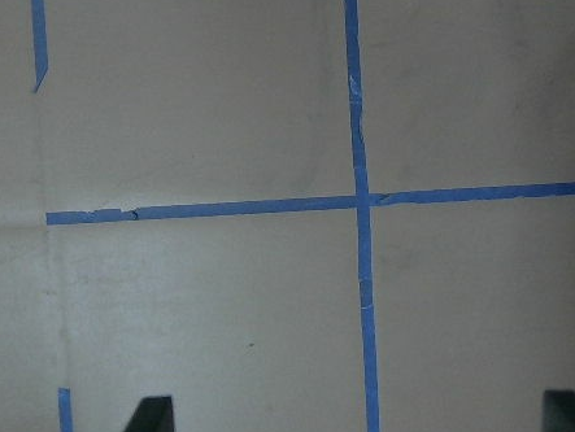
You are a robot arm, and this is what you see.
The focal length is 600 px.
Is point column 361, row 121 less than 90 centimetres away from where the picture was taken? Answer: yep
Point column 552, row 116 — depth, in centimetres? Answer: 45.3 centimetres
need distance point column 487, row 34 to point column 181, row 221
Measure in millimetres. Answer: 279 millimetres
